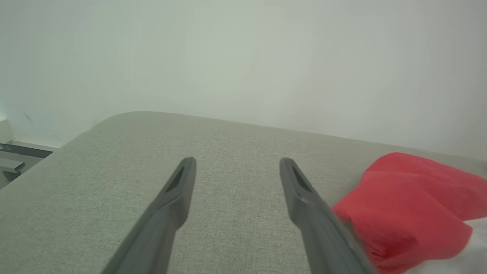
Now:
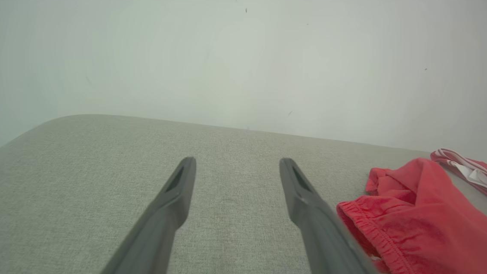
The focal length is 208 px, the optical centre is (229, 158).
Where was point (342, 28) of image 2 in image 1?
[396, 27]
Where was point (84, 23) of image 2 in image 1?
[144, 28]
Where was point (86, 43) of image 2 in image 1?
[144, 46]
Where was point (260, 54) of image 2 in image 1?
[308, 55]
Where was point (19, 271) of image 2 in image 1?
[109, 241]
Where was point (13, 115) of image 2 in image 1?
[78, 110]
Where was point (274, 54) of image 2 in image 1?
[322, 55]
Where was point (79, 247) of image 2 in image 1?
hidden
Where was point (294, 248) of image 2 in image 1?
hidden
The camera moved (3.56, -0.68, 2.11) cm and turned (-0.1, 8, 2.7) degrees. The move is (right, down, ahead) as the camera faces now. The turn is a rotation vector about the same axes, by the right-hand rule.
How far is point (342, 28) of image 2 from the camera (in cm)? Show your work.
Same point in image 1: (396, 27)
Lens distortion: too large to triangulate
Estimated depth ≈ 53.9 cm
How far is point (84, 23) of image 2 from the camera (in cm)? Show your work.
Same point in image 1: (144, 28)
Lens distortion: too large to triangulate
Estimated depth ≈ 49.9 cm
